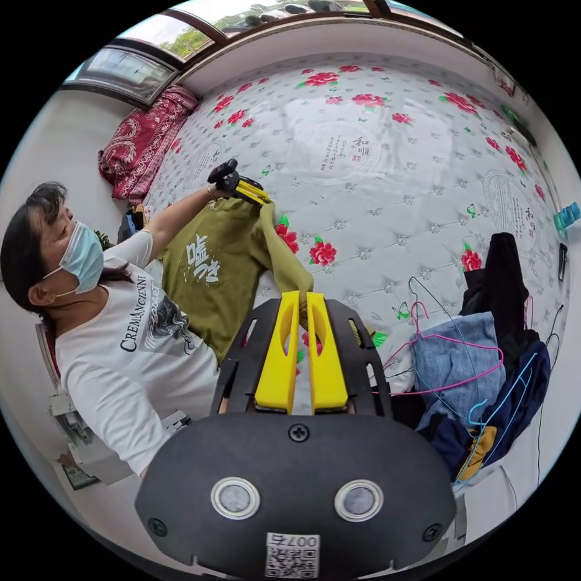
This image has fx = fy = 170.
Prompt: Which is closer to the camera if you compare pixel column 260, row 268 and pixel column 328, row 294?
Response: pixel column 328, row 294

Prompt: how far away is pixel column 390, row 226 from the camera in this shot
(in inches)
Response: 14.2

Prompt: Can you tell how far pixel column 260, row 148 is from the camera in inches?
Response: 20.5

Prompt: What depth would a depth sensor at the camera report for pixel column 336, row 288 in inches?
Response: 16.2

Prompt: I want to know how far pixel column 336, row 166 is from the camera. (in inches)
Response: 16.3

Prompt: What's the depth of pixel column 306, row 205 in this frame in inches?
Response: 17.6

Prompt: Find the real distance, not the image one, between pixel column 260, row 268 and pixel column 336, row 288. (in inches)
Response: 8.9

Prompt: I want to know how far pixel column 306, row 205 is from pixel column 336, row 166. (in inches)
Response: 5.8

